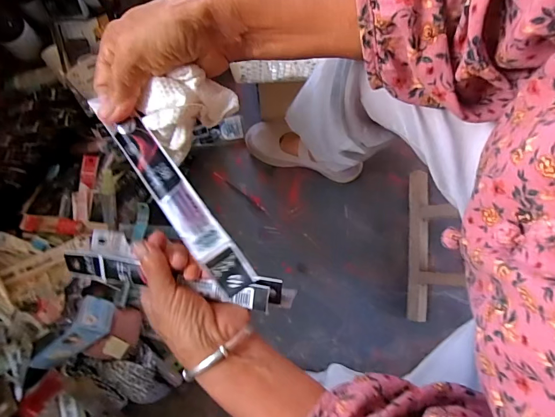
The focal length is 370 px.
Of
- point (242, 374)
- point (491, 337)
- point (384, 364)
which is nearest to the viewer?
point (491, 337)

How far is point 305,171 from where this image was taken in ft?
2.522

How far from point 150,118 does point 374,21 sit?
17.2cm

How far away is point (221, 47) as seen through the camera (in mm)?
269

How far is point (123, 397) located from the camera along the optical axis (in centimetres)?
62.2

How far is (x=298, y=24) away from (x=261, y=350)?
0.791ft

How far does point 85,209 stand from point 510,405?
0.644 metres

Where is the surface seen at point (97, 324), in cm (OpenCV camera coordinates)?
(-26.3, 17.0, 54.5)

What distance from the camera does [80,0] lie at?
2.430 ft

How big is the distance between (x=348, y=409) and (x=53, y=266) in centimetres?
54.6

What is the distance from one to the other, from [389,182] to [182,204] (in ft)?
1.988

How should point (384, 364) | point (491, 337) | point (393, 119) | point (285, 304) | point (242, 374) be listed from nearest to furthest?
point (491, 337), point (242, 374), point (285, 304), point (393, 119), point (384, 364)

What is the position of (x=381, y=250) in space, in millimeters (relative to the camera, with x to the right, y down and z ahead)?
(212, 85, 759)

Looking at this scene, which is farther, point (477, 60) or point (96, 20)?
point (96, 20)

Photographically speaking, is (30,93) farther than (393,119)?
Yes

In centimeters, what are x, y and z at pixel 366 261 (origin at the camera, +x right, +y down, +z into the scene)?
(18.1, 10.8, 75.5)

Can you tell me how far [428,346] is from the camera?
2.348 feet

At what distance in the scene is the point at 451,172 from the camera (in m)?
0.386

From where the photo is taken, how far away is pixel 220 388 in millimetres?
264

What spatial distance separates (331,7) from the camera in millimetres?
263

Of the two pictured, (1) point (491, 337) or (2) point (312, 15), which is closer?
(1) point (491, 337)

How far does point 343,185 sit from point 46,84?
0.651 meters

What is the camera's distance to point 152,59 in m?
0.249
